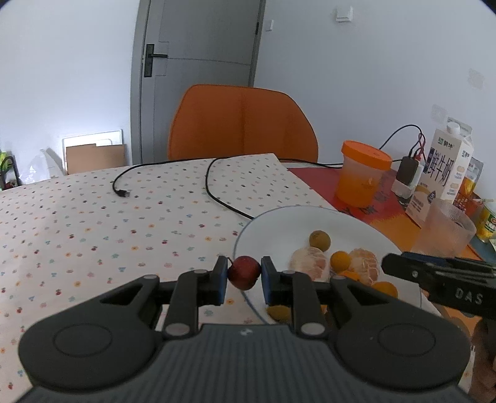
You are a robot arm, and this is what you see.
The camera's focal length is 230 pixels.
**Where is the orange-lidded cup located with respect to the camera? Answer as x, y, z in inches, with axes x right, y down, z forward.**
(8.1, -2.9, 14.1)

